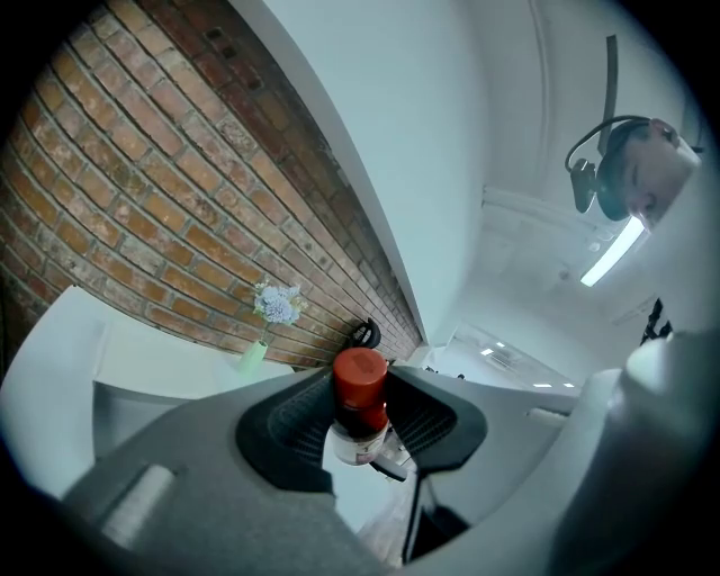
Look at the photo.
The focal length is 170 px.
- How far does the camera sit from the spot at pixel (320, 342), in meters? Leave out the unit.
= 0.782
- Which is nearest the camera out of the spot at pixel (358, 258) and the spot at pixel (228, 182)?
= spot at pixel (228, 182)
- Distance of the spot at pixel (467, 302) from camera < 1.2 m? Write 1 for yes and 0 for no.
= 0
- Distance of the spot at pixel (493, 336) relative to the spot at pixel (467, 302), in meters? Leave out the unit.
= 0.695
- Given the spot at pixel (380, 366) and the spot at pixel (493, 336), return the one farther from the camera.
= spot at pixel (493, 336)
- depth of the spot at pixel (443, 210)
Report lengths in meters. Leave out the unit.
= 0.825
